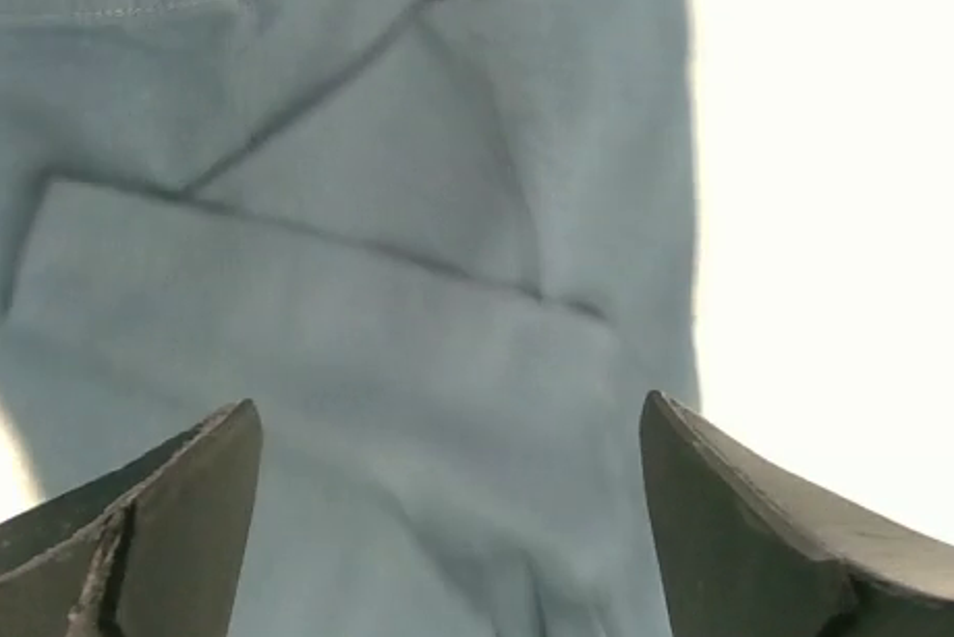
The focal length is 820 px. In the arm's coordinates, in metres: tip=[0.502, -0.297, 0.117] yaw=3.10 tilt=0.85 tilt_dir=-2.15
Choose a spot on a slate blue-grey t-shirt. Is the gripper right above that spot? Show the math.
Slate blue-grey t-shirt: pixel (198, 175)
Where the gripper would land: (268, 329)
Error right in the picture ≈ -0.018 m
Error up in the picture ≈ 0.045 m
Picture right, in the arm's axes = (cos(yaw), sin(yaw)) = (cos(3.10), sin(3.10)) = (-0.999, 0.042)
Picture up, in the arm's axes = (-sin(yaw), cos(yaw)) = (-0.042, -0.999)
Move = error right × picture right + error up × picture up = -0.018 × (-0.999, 0.042) + 0.045 × (-0.042, -0.999) = (0.016, -0.046) m
Target = tip + move = (0.502, -0.297) + (0.016, -0.046) = (0.518, -0.343) m
Distance to move = √(0.016² + (-0.046)²) = 0.049 m
Lined up (within 0.02 m)? 0.049 ≥ 0.02, so no
